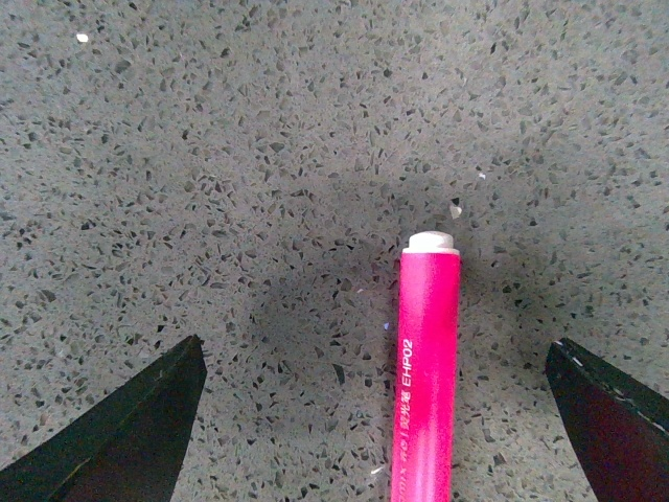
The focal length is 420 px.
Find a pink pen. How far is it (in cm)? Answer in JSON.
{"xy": [431, 260], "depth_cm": 10.1}
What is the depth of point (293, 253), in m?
0.115
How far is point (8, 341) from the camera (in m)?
0.115
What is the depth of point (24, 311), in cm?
11.5
